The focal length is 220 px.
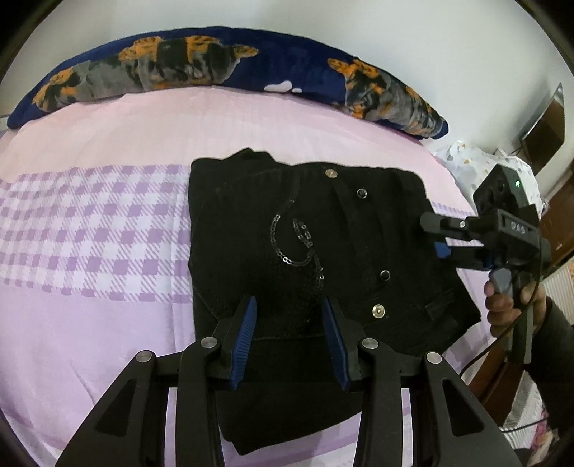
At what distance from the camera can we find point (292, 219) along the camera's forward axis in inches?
6.66

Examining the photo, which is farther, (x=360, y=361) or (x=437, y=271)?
(x=437, y=271)

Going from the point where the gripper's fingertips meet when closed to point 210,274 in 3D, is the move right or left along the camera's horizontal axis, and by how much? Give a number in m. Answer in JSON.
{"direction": "left", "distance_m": 0.053}

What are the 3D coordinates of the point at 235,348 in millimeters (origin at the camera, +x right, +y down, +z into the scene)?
(-20, 41, 76)

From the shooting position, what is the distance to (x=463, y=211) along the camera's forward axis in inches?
16.57

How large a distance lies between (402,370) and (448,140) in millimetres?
1022

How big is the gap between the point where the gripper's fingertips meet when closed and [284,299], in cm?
1.5

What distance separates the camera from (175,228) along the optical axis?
16.4cm

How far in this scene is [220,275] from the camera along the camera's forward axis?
145mm

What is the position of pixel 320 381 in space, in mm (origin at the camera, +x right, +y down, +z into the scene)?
(21, 91, 123)

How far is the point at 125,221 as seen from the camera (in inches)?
5.93

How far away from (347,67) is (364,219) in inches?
13.94

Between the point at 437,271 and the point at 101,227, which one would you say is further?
the point at 437,271

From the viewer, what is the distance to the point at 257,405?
0.11m

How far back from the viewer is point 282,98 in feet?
1.16

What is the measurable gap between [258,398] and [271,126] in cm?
31.8

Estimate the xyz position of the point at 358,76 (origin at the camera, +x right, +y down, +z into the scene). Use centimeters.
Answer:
(14.3, -33.4, 33.7)

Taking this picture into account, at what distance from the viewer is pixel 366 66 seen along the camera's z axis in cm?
33.1

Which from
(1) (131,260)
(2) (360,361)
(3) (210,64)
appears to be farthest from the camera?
(3) (210,64)

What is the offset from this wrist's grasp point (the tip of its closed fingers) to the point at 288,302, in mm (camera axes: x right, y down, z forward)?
(0, 5, 14)

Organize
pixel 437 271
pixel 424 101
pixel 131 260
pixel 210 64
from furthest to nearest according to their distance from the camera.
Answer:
pixel 424 101, pixel 210 64, pixel 437 271, pixel 131 260

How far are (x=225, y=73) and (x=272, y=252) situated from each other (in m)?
0.33

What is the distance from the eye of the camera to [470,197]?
24.53 inches

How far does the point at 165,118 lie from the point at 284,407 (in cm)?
34.1

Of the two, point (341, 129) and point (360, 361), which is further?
point (341, 129)

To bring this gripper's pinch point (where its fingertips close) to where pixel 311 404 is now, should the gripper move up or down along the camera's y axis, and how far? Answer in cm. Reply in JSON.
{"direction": "down", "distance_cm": 7.4}

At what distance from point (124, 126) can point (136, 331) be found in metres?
0.26
